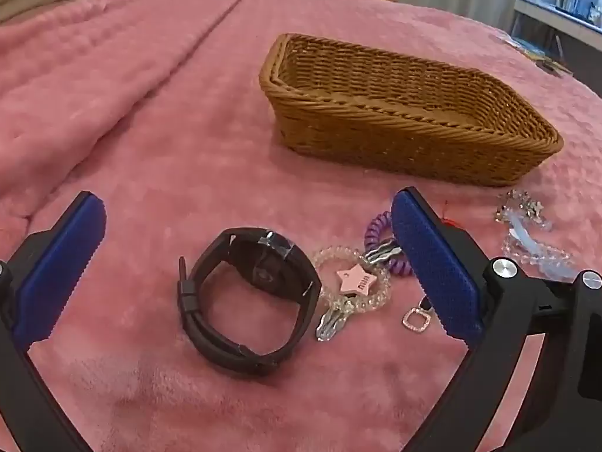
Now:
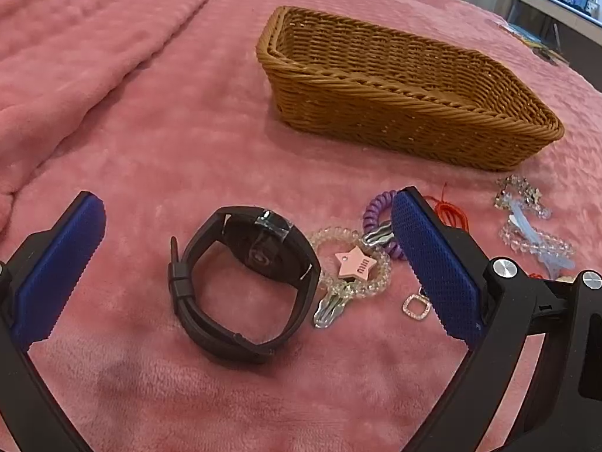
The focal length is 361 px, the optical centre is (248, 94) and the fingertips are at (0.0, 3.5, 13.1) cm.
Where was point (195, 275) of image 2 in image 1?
[203, 292]
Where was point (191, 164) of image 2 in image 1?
[198, 189]
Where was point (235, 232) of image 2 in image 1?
[240, 251]
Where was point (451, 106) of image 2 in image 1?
[449, 126]
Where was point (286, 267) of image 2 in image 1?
[288, 283]
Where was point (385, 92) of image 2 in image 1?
[384, 116]
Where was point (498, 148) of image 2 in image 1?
[498, 164]
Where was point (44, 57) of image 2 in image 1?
[55, 86]
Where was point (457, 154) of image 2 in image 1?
[457, 172]
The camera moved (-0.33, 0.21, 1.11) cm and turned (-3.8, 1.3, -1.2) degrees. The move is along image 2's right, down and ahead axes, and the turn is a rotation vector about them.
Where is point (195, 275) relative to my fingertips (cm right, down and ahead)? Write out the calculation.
Match in image 1: (203, 292)
Lens distortion: too large to triangulate
Depth by eye ≈ 15.6 cm
Right of the camera ≈ -2.5 cm
Down from the camera ≈ 8.7 cm
From the fingertips = (right, down, depth) − fingertips = (-2.5, 8.7, 15.6) − (0.0, 3.5, 13.1) = (-2.5, 5.2, 2.5) cm
If I closed now, would that point be between the fingertips? no
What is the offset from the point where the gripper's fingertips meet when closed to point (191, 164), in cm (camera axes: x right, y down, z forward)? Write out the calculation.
Match in image 1: (198, 189)
Lens distortion: small
Without the rotation = (198, 189) rotated by (3.8, -1.3, 1.2) degrees = (189, 163)
Shift in x = 189 − 191 = -2 px, too small to triangulate
Depth by eye ≈ 22.8 cm
Right of the camera = (x − centre x) × depth / focal length = (191 − 248) × 22.8 / 361 = -3.6 cm
Down from the camera = (y − centre y) × depth / focal length = (164 − 94) × 22.8 / 361 = 4.4 cm
From the fingertips = (right, down, depth) − fingertips = (-3.6, 4.4, 22.8) − (0.0, 3.5, 13.1) = (-3.6, 0.9, 9.7) cm
If I closed now, would that point be between the fingertips? no
